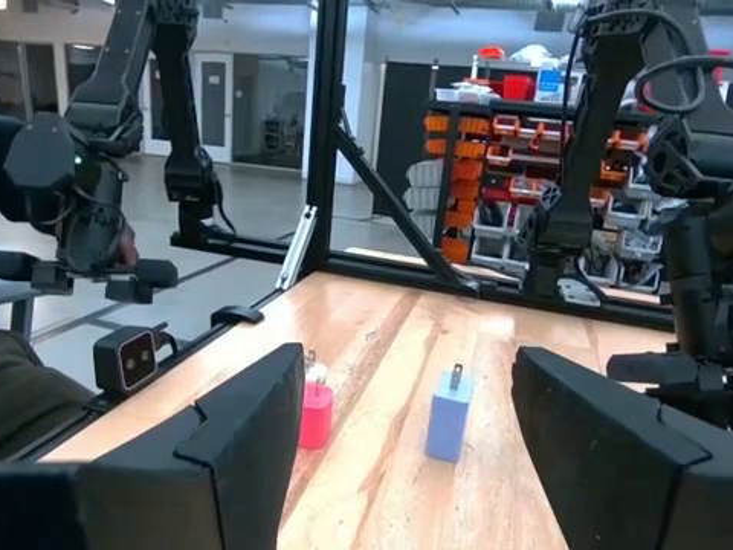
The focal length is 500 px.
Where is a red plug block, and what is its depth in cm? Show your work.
Pixel: (316, 405)
Opposite edges: (313, 450), (319, 384)
Size in pixels = sqrt((319 - 313)^2 + (450 - 384)^2) = 66 px
Real size ≈ 5.0 cm
Distance = focal length * real size / size in pixels = 500 * 5.0 / 66 = 37.9 cm
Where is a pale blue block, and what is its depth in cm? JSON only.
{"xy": [452, 399], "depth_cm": 37.3}
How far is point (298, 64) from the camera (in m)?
4.52
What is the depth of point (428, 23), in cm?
405.2
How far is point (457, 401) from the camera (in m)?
0.37
